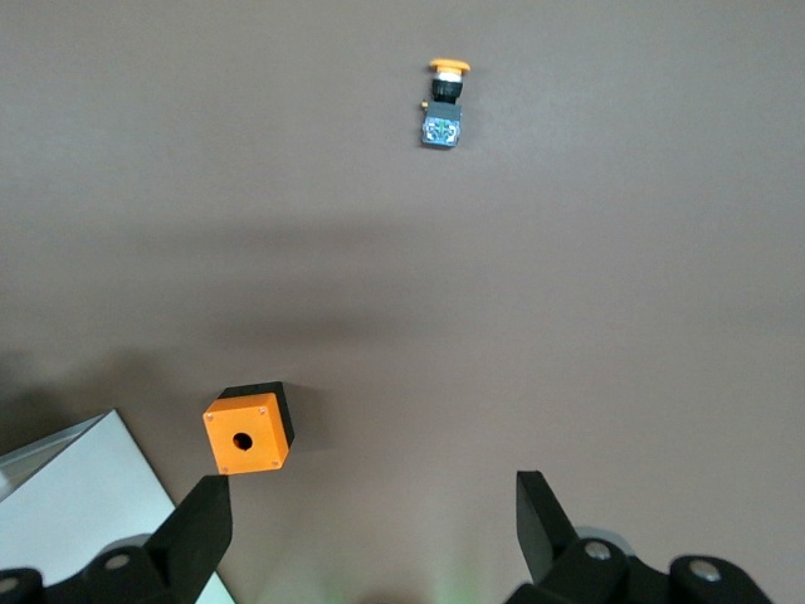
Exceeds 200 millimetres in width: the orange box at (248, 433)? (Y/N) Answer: N
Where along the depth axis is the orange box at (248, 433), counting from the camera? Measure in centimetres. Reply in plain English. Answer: The orange box at (248, 433) lies at roughly 52 centimetres from the camera.
